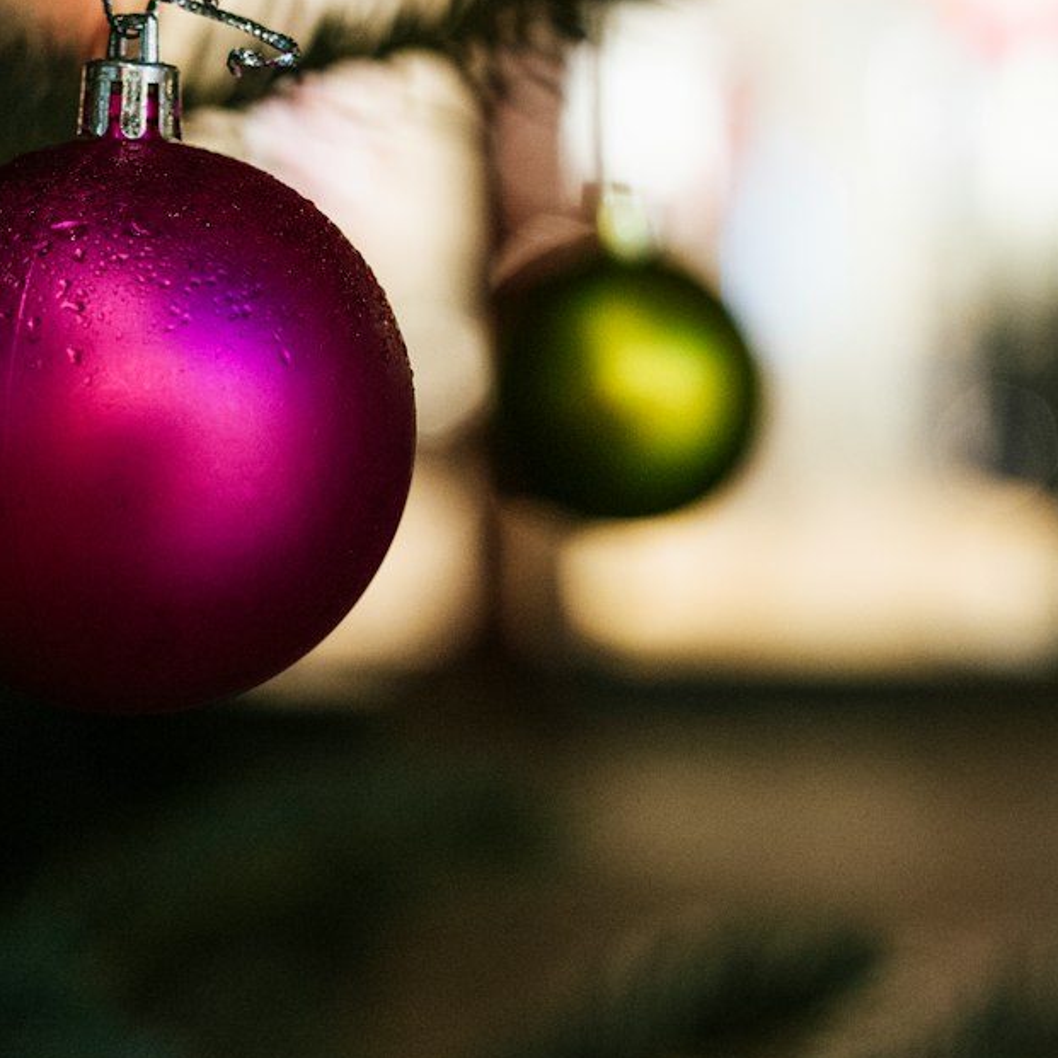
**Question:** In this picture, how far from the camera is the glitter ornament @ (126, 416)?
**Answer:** 0.432 metres

